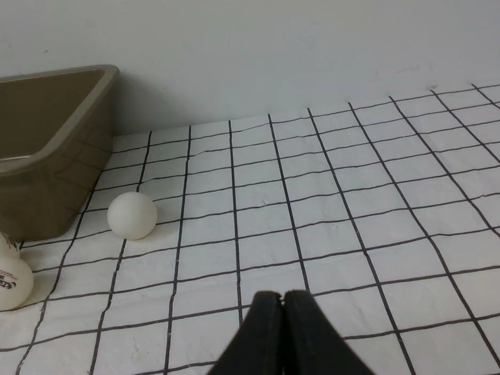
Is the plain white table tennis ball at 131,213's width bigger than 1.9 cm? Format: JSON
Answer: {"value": true}
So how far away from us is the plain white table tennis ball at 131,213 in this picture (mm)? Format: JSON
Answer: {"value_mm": 397}
